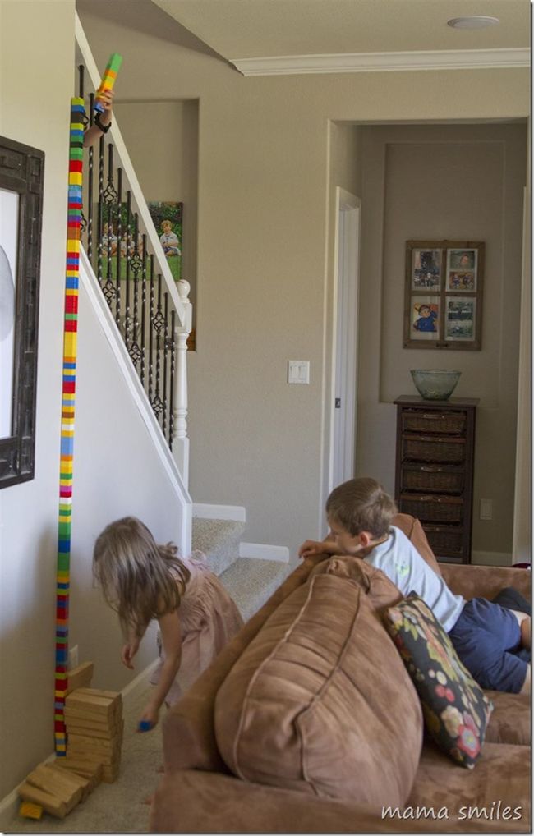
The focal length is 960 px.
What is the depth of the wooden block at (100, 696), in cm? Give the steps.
Opposite edges: (77, 693), (122, 699)
Physical size ≈ 14.0 cm
Size in the image = √((122 − 77)² + (699 − 693)²) = 45 px
Distance from the camera = focal length × physical size ÷ size in the image = 960 × 14.0 ÷ 45 = 298.7 cm
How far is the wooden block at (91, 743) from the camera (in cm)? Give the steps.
Opposite edges: (67, 743), (121, 745)
Physical size ≈ 16.6 cm
Size in the image = √((121 − 67)² + (745 − 743)²) = 54 px
Distance from the camera = focal length × physical size ÷ size in the image = 960 × 16.6 ÷ 54 = 295.1 cm
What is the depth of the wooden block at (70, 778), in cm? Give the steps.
Opposite edges: (50, 762), (91, 791)
Physical size ≈ 15.0 cm
Size in the image = √((91 − 50)² + (791 − 762)²) = 50 px
Distance from the camera = focal length × physical size ÷ size in the image = 960 × 15.0 ÷ 50 = 288.0 cm
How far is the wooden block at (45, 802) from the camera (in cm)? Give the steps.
Opposite edges: (18, 811), (67, 811)
Physical size ≈ 14.0 cm
Size in the image = 67 − 18 = 49 px
Distance from the camera = focal length × physical size ÷ size in the image = 960 × 14.0 ÷ 49 = 274.3 cm
